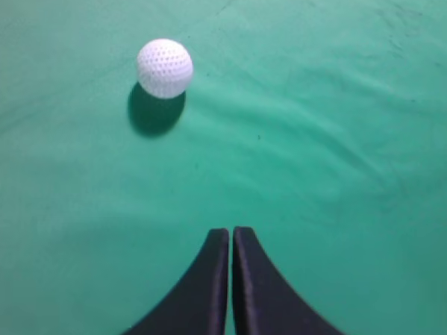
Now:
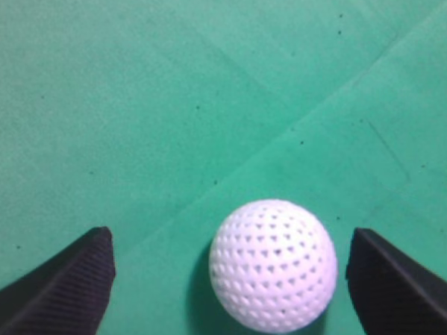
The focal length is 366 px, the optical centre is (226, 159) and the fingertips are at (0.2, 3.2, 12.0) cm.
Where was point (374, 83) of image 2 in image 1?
[228, 16]
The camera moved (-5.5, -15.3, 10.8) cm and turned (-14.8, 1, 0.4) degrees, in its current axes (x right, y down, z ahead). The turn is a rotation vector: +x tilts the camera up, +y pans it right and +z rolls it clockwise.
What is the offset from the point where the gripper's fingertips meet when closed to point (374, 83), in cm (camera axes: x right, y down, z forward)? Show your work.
In image 1: (228, 16)
Lens distortion: small
Corrected for the turn = (228, 16) rotated by (14.8, -1, -0.4) degrees = (220, -108)
Disparity in y = -108 - 83 = -191 px
Pixels from centre = -108 - 159 = -267 px
Depth = (focal length · move down - pixels from centre · move ahead) / disparity = (366 · (-15.3) - (-267) · 10.8) / (-191) = (-5599.8 - (-2883.6)) / (-191) = -2716.2 / (-191) = 14.2 cm
Right of the camera = (x - centre x) · depth / focal length = (374 - 226) · 14.2 / 366 = 5.7 cm
Down from the camera = (y - centre y) · depth / focal length = (83 - 159) · 14.2 / 366 = -2.9 cm
From the fingertips = (right, down, depth) - fingertips = (5.7, -2.9, 14.2) - (0.2, 3.2, 12.0) = (5.5, -6.1, 2.2) cm
Between the fingers? no
